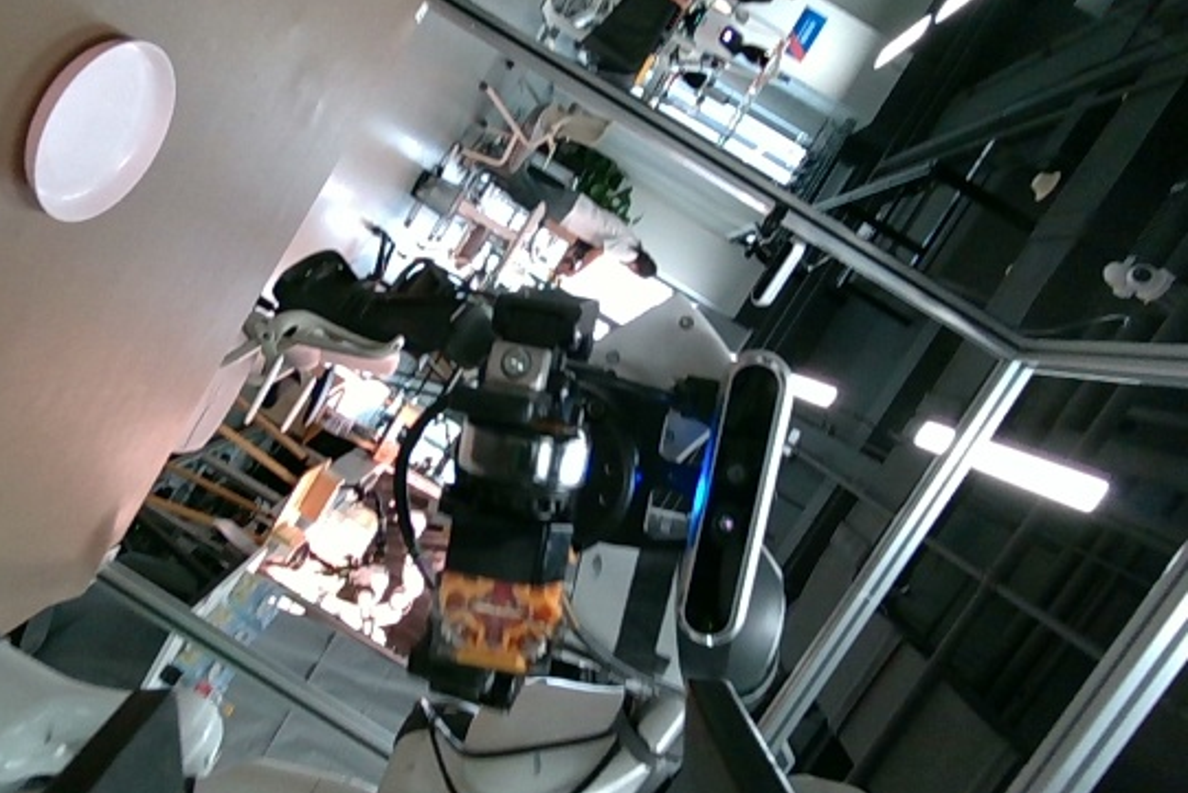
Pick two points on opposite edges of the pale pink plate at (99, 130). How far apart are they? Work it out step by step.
True size ≈ 16.9 cm
Edges: (49, 213), (147, 42)
Apparent size = √((147 - 49)² + (213 - 42)²) = 197 px
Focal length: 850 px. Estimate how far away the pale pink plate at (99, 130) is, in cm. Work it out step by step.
Distance = focal length × true size / apparent size = 850 × 16.9 / 197 = 72.9 cm
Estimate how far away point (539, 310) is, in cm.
30.6
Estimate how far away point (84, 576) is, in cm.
124.9
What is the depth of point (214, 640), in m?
1.339
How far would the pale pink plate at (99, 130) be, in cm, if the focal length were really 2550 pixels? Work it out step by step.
Distance = focal length × true size / apparent size = 2550 × 16.9 / 197 = 218.8 cm
